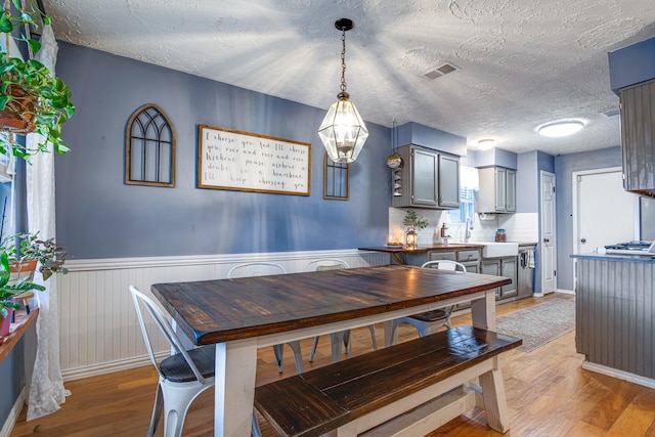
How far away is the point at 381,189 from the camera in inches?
171

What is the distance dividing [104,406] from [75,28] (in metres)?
2.49

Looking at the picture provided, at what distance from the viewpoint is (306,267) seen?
3.57 meters

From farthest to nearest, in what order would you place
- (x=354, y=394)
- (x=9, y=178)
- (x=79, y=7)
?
(x=79, y=7)
(x=9, y=178)
(x=354, y=394)

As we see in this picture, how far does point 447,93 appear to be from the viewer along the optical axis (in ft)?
11.0

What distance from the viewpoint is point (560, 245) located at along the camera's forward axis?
579cm

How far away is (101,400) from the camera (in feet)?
6.98

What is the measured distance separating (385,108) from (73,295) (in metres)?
3.36

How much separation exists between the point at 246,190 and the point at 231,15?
1487 millimetres

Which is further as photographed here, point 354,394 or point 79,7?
point 79,7

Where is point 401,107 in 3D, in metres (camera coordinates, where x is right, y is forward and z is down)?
(0.83, 3.75, -1.24)

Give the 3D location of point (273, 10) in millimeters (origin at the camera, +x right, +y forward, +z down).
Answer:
(-338, 2107, -1308)

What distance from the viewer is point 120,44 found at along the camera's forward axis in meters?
2.49

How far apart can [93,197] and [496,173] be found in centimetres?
537

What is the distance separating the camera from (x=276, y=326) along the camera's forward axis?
1189 millimetres

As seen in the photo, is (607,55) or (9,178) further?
(607,55)

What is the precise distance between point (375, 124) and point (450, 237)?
220 cm

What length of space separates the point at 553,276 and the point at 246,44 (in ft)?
19.6

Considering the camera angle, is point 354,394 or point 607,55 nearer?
point 354,394

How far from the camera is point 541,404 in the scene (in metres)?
2.11

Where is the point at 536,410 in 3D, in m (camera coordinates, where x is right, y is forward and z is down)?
(1.27, 2.04, 1.17)

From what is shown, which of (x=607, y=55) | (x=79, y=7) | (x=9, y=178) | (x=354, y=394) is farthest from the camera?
(x=607, y=55)

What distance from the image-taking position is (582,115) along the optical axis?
12.9 ft
